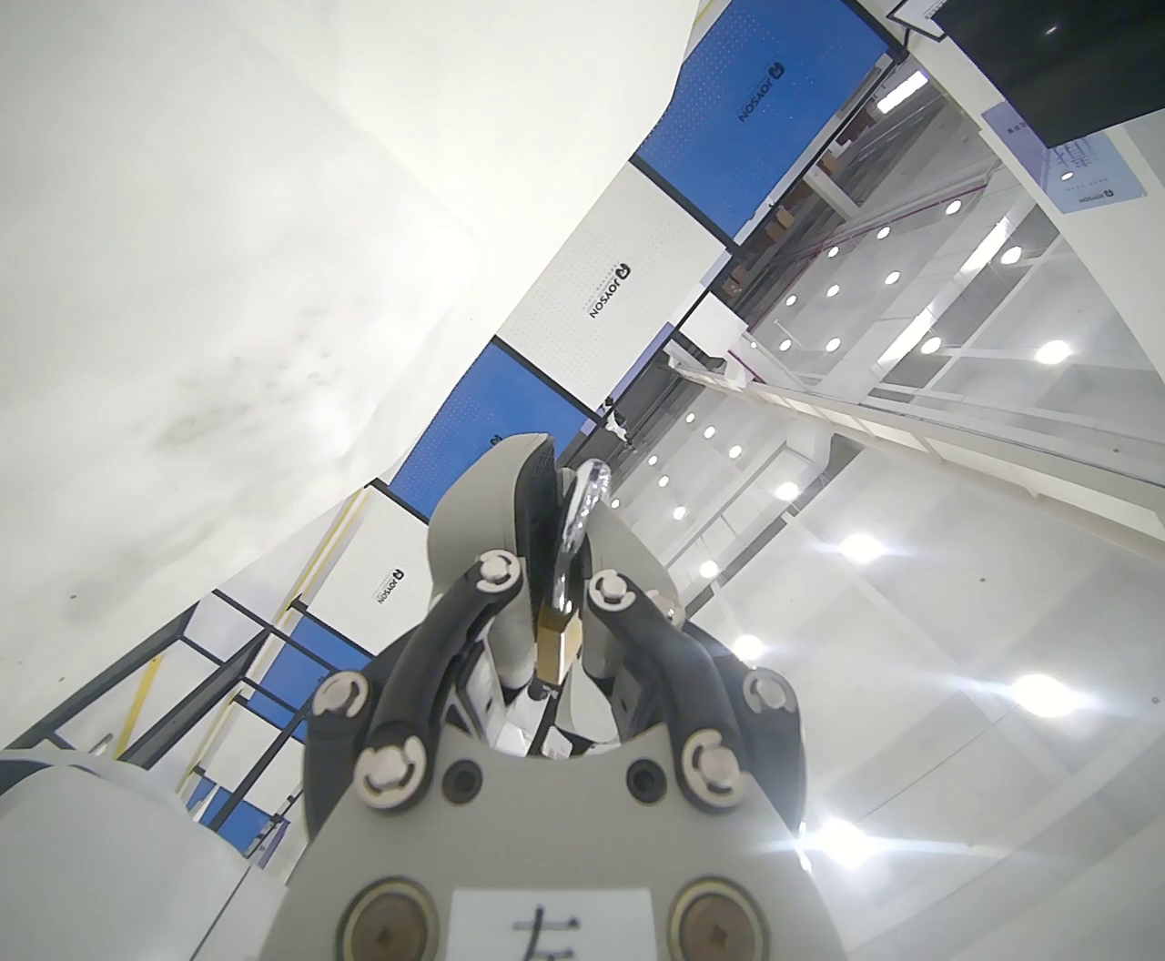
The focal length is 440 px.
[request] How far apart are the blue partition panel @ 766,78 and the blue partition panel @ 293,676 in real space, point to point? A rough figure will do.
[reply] 5702 millimetres
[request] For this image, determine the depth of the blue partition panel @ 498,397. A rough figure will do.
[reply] 3208 millimetres
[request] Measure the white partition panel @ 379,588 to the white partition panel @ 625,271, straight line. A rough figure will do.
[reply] 3224 millimetres
